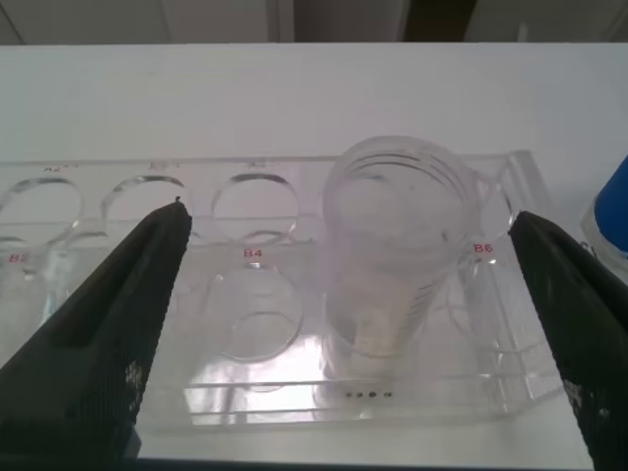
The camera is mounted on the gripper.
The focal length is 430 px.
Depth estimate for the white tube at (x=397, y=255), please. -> ~8.5 cm.
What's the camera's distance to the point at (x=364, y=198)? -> ~8.6 cm.
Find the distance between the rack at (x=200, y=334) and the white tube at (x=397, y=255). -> ~12.1 cm.
